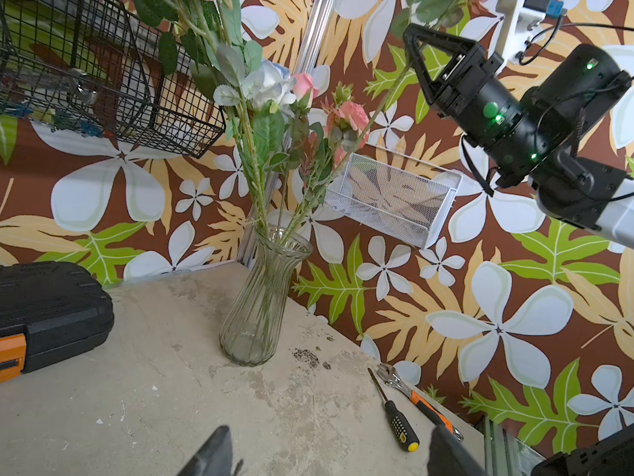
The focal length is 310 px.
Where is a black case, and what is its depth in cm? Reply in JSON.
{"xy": [55, 314], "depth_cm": 36.7}
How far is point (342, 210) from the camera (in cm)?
77.7
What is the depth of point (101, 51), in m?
0.41
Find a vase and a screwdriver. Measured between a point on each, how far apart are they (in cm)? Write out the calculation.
Vase: pixel (249, 332), depth ≈ 50.0 cm
Screwdriver: pixel (407, 440), depth ≈ 49.7 cm
Gap across the image ≈ 30.5 cm
Depth gap = 50.0 - 49.7 = 0.3 cm
Distance = √(gap across the image² + depth gap²) = √(30.5² + 0.3²) = 30.5 cm
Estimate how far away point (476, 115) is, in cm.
34.0
